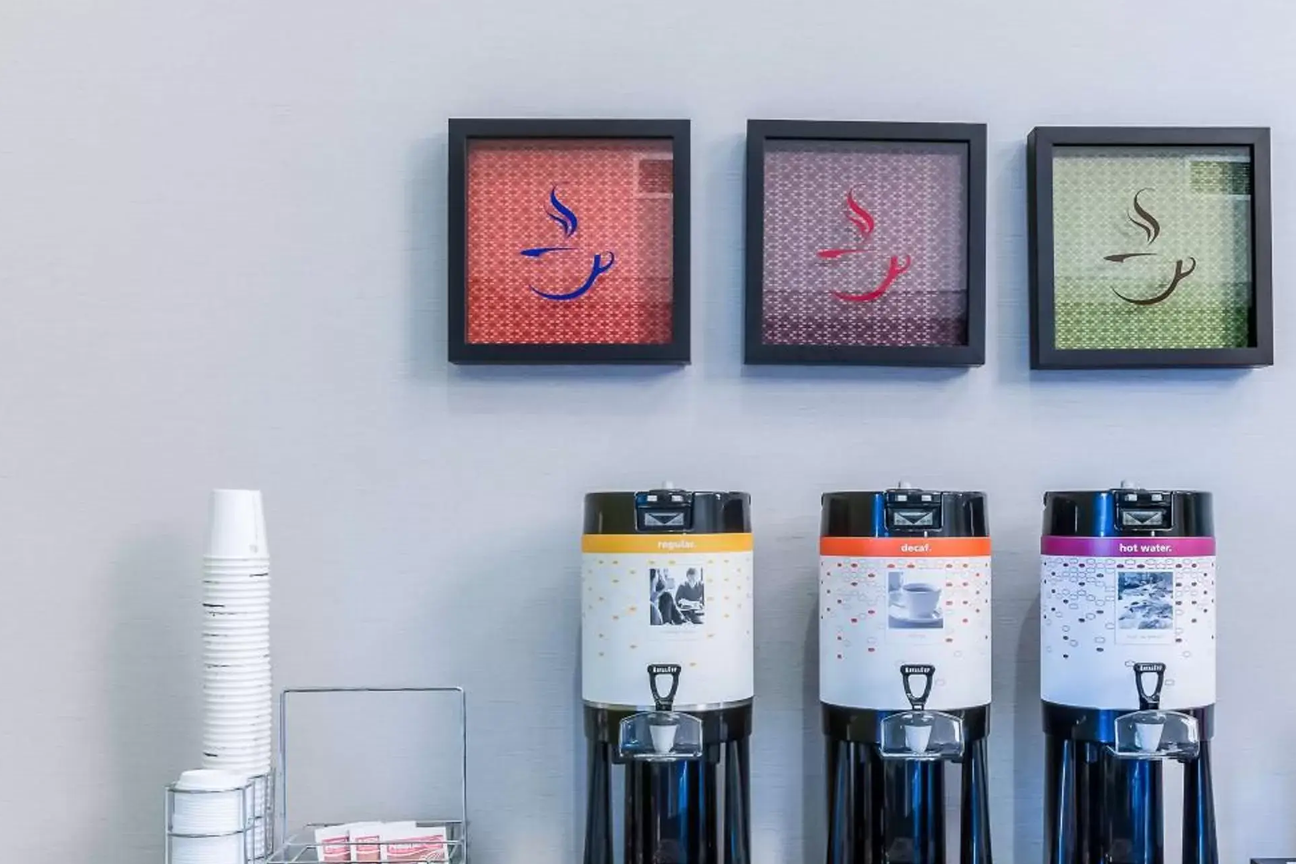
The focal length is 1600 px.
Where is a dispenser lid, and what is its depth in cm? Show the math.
Pixel: (1128, 514)
Edge pixels: (1046, 514), (1210, 514)
Apparent size = 1210 − 1046 = 164 px
Physical size ≈ 20.5 cm
Depth = focal length × physical size ÷ apparent size = 1600 × 20.5 ÷ 164 = 200.0 cm
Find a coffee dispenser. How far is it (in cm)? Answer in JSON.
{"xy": [1128, 718], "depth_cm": 190.8}
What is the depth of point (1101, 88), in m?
2.220
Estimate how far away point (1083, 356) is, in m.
2.187
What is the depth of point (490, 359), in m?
2.156
